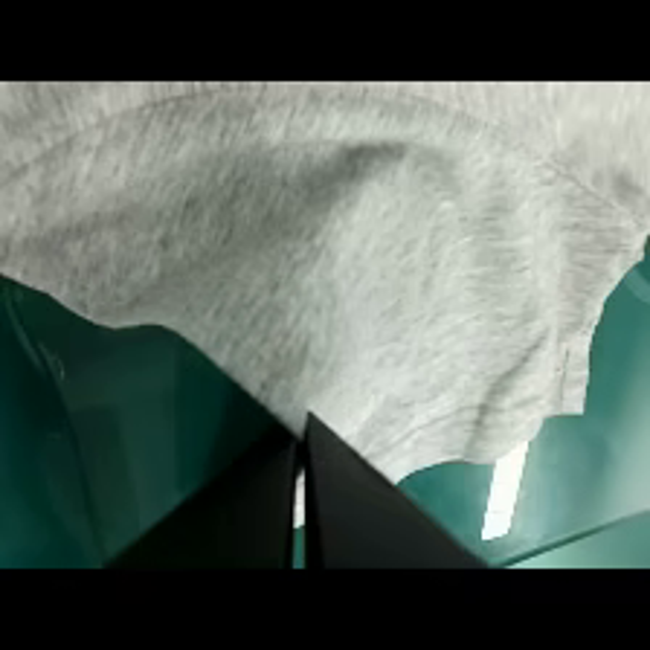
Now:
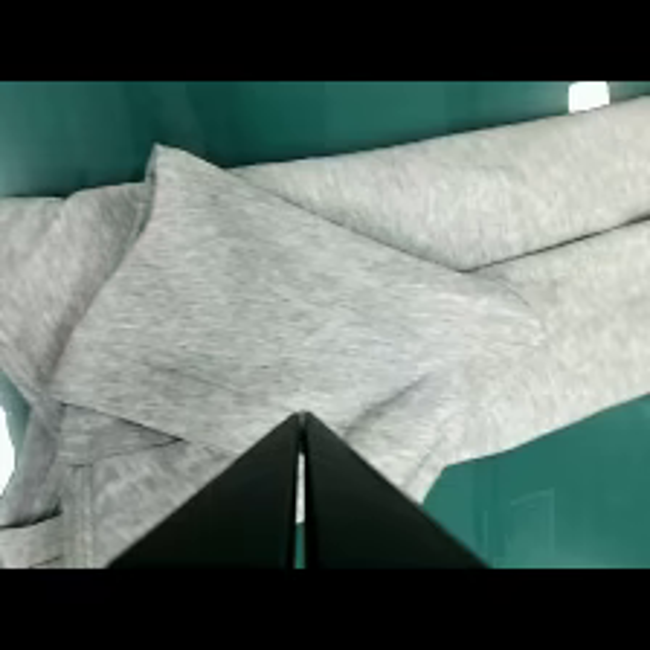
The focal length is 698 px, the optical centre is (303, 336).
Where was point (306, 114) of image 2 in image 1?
out of view
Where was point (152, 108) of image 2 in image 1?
out of view
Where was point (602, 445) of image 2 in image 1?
out of view
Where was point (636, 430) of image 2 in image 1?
out of view
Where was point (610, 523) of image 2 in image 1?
out of view
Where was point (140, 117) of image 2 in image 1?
out of view
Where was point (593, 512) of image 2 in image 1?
out of view
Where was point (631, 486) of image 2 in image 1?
out of view
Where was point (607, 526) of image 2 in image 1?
out of view
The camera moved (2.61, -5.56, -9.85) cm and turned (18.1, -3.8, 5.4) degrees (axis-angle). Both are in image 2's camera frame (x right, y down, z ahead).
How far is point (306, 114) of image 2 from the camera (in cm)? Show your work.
In image 1: out of view, so can't triangulate
Depth ≈ 29.9 cm
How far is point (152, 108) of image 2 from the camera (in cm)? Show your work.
In image 1: out of view, so can't triangulate
Depth ≈ 27.9 cm
